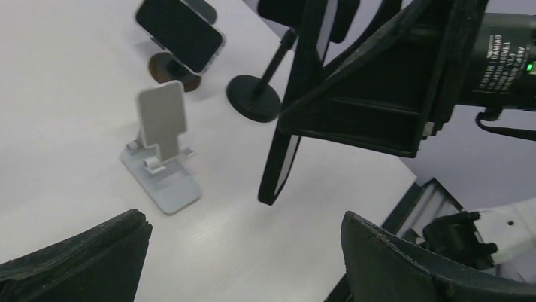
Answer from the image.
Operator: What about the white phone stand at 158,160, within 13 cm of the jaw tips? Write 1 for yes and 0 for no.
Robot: 0
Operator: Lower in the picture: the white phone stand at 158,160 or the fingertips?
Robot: the fingertips
